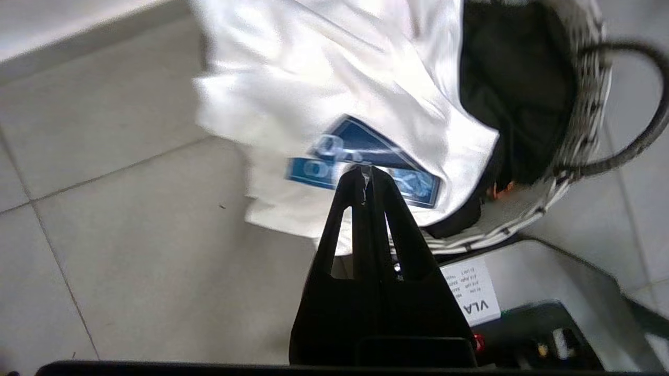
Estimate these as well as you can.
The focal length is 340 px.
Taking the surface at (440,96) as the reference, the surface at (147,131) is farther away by 39.0 cm.
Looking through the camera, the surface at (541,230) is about 71.0 cm away.
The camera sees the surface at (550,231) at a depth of 71.7 cm.
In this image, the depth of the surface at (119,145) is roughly 72.1 cm.
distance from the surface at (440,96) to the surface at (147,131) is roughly 62.6 cm
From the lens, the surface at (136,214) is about 73.2 cm away.
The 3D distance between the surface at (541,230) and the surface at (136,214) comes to 85.4 cm.
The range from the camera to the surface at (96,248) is 74.0 cm.
